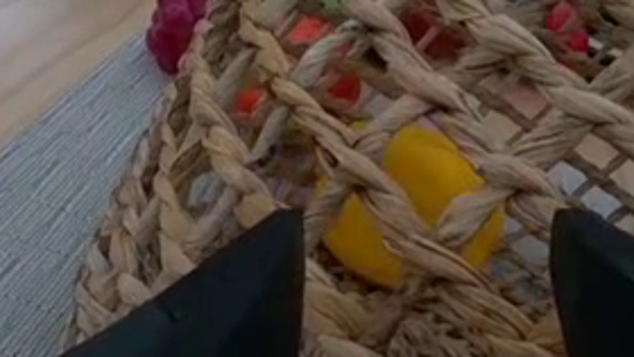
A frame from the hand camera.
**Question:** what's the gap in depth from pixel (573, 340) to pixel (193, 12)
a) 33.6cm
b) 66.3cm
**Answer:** a)

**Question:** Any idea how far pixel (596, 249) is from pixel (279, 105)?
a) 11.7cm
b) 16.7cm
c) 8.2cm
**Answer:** c)

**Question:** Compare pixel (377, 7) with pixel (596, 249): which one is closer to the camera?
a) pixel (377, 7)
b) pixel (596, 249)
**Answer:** b)

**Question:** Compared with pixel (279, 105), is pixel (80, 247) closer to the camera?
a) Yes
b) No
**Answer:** b)

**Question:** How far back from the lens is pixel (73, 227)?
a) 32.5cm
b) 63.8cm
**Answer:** a)

